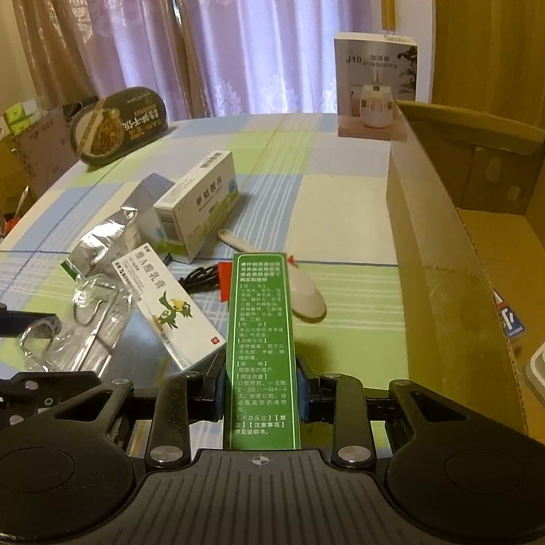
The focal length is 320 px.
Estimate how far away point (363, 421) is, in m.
0.069
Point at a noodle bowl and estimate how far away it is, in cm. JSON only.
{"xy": [119, 125], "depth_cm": 52.3}
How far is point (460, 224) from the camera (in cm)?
12.4
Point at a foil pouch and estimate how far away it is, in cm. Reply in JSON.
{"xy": [102, 241], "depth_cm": 28.4}
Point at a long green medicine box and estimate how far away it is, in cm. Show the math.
Location: (260, 323)
Opposite edges: (227, 351), (294, 351)
Span in the image = 294 - 227 = 67 px
Physical span: about 2.7 cm
Depth = focal length * physical span / span in the image = 320 * 2.7 / 67 = 12.9 cm
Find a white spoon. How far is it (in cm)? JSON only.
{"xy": [303, 292], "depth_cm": 26.3}
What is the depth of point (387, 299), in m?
0.265
